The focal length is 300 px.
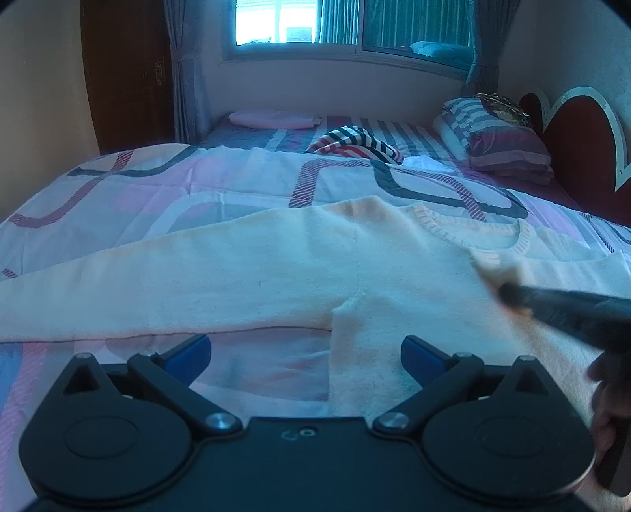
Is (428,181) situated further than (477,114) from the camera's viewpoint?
No

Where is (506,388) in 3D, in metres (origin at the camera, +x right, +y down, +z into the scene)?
(0.059, 0.036, 0.068)

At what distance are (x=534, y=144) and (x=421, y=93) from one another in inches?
33.14

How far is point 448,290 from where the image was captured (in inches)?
9.26

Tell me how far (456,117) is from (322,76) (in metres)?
0.85

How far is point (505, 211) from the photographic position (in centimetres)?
35.8

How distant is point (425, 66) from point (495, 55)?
0.51m

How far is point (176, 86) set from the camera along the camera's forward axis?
148.1 centimetres

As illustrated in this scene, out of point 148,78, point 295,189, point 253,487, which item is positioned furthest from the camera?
point 148,78

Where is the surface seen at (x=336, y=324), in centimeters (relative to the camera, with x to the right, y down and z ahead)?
(2.0, 4.0, 20.4)

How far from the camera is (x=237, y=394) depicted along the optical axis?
165mm

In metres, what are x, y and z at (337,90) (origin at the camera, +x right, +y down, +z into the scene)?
(0.184, -1.115, 1.606)

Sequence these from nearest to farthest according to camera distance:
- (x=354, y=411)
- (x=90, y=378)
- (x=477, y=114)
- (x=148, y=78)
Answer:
(x=90, y=378), (x=354, y=411), (x=477, y=114), (x=148, y=78)

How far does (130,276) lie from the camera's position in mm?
229

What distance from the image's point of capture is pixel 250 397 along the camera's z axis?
164 mm

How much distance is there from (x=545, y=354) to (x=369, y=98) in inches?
72.96

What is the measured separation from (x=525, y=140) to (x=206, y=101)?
1.88 meters

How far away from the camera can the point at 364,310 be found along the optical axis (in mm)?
216

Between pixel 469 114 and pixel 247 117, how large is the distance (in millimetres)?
1219

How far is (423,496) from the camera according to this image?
0.04 meters

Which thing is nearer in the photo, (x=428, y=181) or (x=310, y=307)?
(x=310, y=307)

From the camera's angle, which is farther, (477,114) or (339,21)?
(339,21)

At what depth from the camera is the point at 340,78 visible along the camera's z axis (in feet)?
5.11
